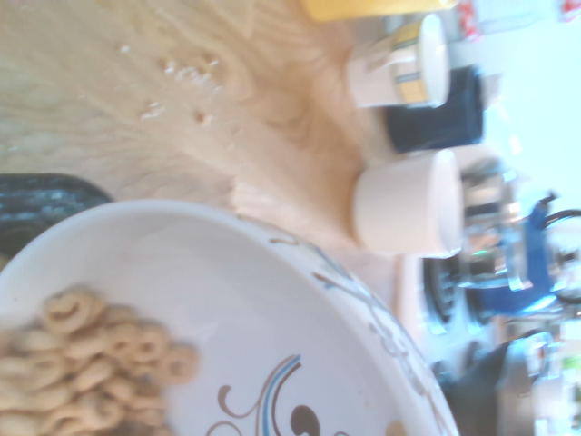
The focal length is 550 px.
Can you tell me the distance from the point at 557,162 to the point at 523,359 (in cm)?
44.0

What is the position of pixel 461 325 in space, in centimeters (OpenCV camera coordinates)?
(26.2, 17.4, 85.6)

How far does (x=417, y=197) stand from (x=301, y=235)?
11.1 cm

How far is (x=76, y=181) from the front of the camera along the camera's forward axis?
7.36 inches

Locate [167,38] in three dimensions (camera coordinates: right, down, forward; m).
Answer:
(-0.069, -0.097, 0.308)

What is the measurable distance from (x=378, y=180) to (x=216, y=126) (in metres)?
0.208

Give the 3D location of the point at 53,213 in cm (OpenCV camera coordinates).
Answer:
(-7.7, 0.0, 17.8)

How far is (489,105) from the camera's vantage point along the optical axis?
0.656 meters

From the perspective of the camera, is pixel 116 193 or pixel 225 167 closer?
pixel 116 193

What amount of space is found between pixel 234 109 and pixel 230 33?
5.0cm

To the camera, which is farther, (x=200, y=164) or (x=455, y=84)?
(x=455, y=84)

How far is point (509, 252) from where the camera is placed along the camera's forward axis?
714 mm

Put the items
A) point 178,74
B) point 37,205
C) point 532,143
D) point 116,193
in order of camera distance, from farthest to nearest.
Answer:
point 532,143 > point 178,74 > point 116,193 > point 37,205

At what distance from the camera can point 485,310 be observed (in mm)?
962

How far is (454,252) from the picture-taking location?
20.74 inches

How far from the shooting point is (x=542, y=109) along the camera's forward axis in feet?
2.932

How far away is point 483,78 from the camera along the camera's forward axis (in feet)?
2.054

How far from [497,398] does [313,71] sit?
38.9 cm

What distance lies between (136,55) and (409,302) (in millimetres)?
448

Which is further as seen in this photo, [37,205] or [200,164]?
[200,164]

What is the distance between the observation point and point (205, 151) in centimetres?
33.2

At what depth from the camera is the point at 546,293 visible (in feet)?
2.936

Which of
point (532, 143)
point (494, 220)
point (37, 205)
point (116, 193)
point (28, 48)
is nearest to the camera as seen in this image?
point (37, 205)
